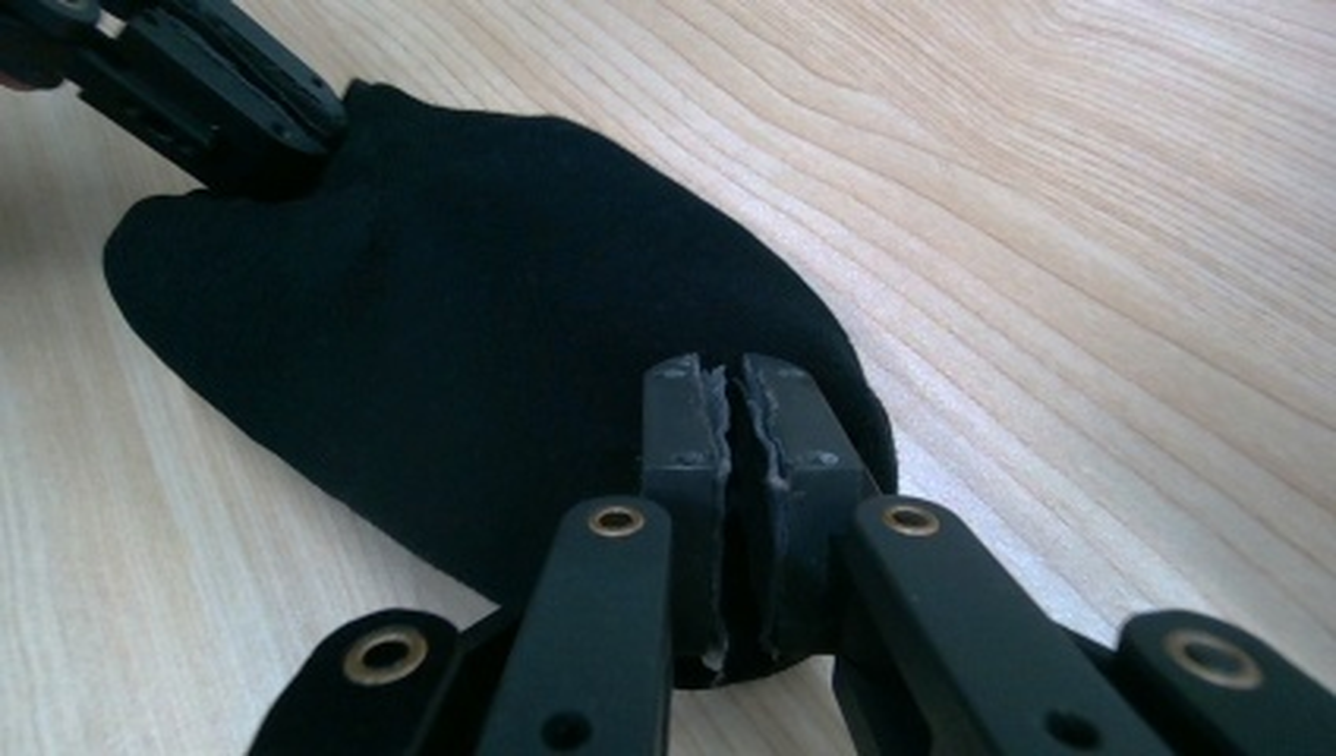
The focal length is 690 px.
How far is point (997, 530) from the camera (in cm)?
11.1
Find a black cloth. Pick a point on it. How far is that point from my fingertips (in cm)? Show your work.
Where the fingertips would meet: pixel (720, 429), depth ≈ 11.2 cm
Black cloth: pixel (420, 319), depth ≈ 11.7 cm
Forward = object depth - fingertip depth = 11.7 - 11.2 = 0.5 cm
Right of the fingertips ≈ -5.1 cm
Down from the fingertips ≈ -1.9 cm
Total distance = √(forward² + right² + down²) = √(0.5² + (-5.1)² + (-1.9)²) = 5.5 cm
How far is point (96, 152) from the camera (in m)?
0.201
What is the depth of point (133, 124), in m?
0.132
